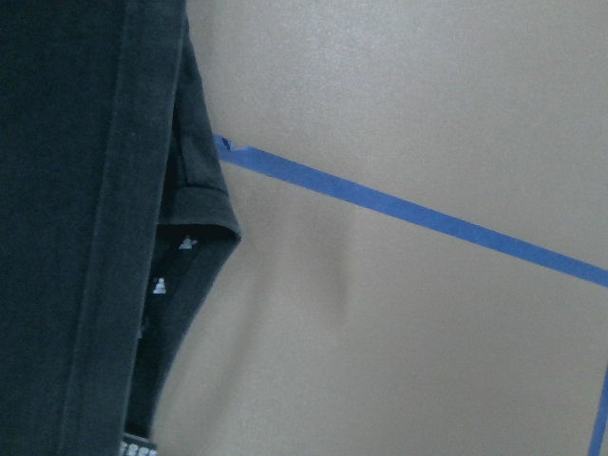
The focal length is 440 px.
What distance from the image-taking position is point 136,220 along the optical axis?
0.17 metres

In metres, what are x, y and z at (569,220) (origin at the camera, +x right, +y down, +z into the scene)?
(0.156, -0.003, 0.259)

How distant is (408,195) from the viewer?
0.22m

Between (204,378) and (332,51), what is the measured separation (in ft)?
0.52

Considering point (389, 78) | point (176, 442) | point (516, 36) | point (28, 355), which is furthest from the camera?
point (516, 36)

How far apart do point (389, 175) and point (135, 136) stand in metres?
0.12

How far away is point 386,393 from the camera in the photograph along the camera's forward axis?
0.728 ft

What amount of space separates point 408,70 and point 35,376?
0.21 m

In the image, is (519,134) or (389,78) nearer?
(389,78)

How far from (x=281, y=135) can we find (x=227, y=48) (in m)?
0.04

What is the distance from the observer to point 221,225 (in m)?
0.18

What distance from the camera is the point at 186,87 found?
179 millimetres

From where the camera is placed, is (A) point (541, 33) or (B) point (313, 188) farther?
(A) point (541, 33)

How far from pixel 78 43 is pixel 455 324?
0.22 metres

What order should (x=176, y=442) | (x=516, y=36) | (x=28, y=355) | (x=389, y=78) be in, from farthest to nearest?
(x=516, y=36), (x=389, y=78), (x=176, y=442), (x=28, y=355)

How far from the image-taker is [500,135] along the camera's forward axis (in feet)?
0.79

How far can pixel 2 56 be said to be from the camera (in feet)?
0.51

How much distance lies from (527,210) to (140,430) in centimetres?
22.5

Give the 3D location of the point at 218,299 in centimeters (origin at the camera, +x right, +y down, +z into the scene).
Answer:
(-3.8, 3.2, 19.2)

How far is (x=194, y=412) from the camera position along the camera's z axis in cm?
19.0

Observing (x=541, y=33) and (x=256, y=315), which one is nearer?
(x=256, y=315)

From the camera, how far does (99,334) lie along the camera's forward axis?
0.17m

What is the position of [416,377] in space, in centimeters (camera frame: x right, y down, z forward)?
(5.8, 7.8, 22.7)
